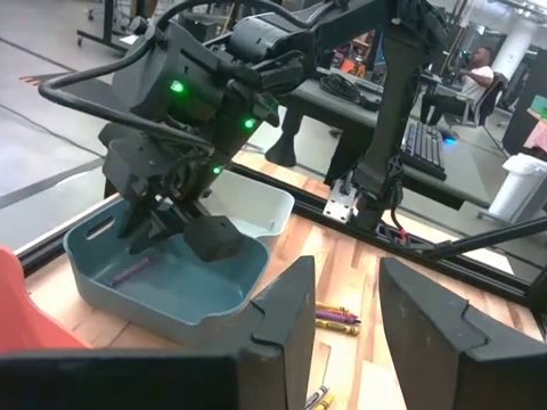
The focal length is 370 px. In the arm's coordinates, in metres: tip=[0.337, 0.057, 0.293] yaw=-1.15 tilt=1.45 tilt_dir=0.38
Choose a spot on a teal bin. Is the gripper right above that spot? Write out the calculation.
Teal bin: pixel (171, 292)
Spot straight below the gripper: below the image
Error right in the image ≈ -0.107 m
Error up in the image ≈ 0.276 m
Image right, in the arm's axes = (cos(yaw), sin(yaw)) = (cos(-1.15), sin(-1.15)) = (0.408, -0.913)
Image up, in the arm's axes = (-sin(yaw), cos(yaw)) = (0.913, 0.408)
Move = error right × image right + error up × image up = -0.107 × (0.408, -0.913) + 0.276 × (0.913, 0.408) = (0.208, 0.210) m
Target = tip + move = (0.337, 0.057) + (0.208, 0.210) = (0.545, 0.267) m
Length of the move = √(0.208² + 0.210²) = 0.296 m
Lined up (within 0.02 m)? 0.296 ≥ 0.02, so no
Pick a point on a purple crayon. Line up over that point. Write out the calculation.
Purple crayon: pixel (324, 314)
Spot straight below the gripper: below the image
Error right in the image ≈ 0.096 m
Error up in the image ≈ 0.299 m
Image right, in the arm's axes = (cos(yaw), sin(yaw)) = (cos(-1.15), sin(-1.15)) = (0.408, -0.913)
Image up, in the arm's axes = (-sin(yaw), cos(yaw)) = (0.913, 0.408)
Move = error right × image right + error up × image up = 0.096 × (0.408, -0.913) + 0.299 × (0.913, 0.408) = (0.312, 0.034) m
Target = tip + move = (0.337, 0.057) + (0.312, 0.034) = (0.649, 0.091) m
Length of the move = √(0.312² + 0.034²) = 0.314 m
Lined up before the move (within 0.02 m)? 0.314 ≥ 0.02, so no
